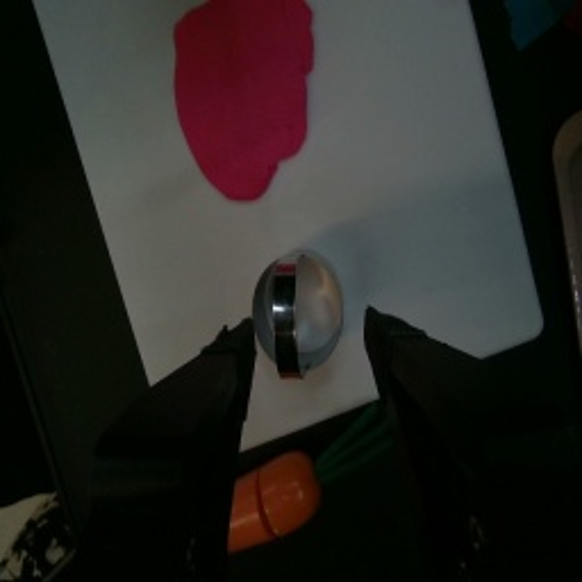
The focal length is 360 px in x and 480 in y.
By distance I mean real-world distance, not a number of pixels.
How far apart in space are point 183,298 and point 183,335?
0.021m

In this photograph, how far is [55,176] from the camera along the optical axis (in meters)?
0.273

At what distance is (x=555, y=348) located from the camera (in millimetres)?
231

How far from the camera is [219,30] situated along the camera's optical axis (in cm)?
24.2

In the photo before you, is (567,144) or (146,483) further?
(567,144)

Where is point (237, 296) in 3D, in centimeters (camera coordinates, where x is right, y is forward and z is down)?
(-3.7, 26.0, 0.3)

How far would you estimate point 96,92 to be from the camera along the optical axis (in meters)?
0.261

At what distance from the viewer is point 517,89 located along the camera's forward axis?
8.64 inches

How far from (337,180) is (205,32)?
0.390 ft

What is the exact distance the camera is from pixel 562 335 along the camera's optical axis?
23.0cm

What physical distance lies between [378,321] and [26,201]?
290mm

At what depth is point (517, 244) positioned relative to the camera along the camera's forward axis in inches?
8.96

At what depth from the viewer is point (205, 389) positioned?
91 millimetres

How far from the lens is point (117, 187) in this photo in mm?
266

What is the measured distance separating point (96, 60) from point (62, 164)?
0.065 meters

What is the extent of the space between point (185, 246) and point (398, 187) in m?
0.154

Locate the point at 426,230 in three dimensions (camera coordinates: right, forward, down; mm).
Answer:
(91, 236, -30)

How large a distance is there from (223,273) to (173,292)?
0.135ft

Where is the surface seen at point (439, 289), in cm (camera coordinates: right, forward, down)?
(10.1, 23.8, -0.1)

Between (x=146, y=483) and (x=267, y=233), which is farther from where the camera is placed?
(x=267, y=233)

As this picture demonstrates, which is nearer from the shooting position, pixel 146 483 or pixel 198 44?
pixel 146 483
